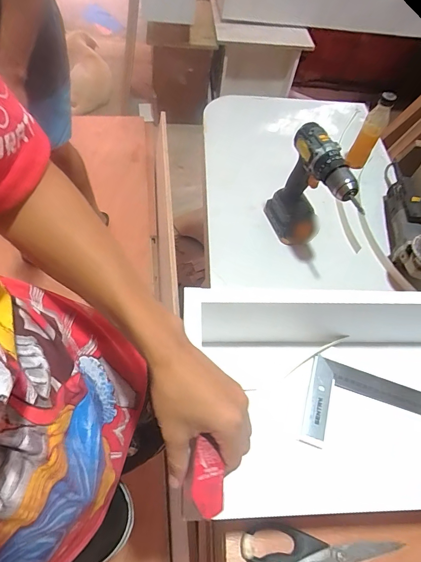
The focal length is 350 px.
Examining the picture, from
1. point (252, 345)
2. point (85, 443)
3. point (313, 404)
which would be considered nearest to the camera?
point (85, 443)

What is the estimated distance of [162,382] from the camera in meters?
0.323

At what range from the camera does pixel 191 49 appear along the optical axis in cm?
189.9

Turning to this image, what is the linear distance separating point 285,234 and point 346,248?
0.149 meters

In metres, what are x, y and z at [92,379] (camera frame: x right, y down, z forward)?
(-0.134, 0.113, 0.395)

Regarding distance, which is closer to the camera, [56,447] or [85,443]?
[56,447]

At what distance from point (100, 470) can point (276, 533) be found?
10.45 inches

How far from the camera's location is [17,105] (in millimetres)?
275

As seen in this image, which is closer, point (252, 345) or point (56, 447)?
point (56, 447)

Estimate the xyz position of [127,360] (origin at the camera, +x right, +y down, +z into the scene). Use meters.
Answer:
(-0.109, 0.105, 0.455)

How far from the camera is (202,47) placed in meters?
1.919

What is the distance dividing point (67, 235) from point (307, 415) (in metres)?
0.416

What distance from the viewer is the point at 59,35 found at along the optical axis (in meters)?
0.879

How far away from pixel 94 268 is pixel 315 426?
0.391m

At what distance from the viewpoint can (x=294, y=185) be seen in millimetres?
736

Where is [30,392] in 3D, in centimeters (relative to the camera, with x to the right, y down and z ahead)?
(-14.5, 9.0, 27.8)

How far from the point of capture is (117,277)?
32.4cm

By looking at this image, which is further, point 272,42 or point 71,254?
point 272,42

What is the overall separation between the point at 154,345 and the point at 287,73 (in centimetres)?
253.7

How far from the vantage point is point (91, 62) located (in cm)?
220.8

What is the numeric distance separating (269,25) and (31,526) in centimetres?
240.9

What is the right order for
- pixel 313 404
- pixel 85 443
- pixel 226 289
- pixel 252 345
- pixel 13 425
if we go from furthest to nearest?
pixel 252 345 > pixel 313 404 > pixel 226 289 > pixel 85 443 > pixel 13 425

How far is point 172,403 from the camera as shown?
31.9cm
